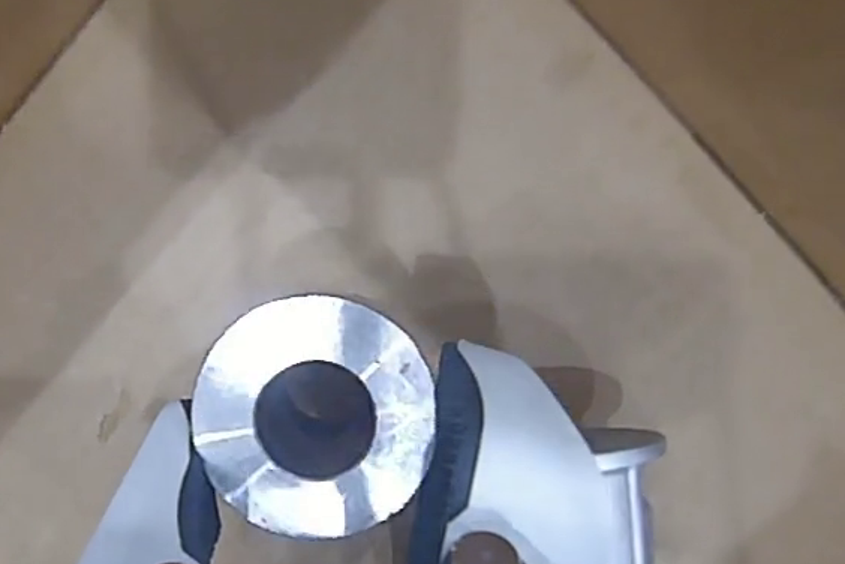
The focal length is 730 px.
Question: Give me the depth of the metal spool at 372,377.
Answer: Its depth is about 0.11 meters.

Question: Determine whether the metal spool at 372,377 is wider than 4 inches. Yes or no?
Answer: No

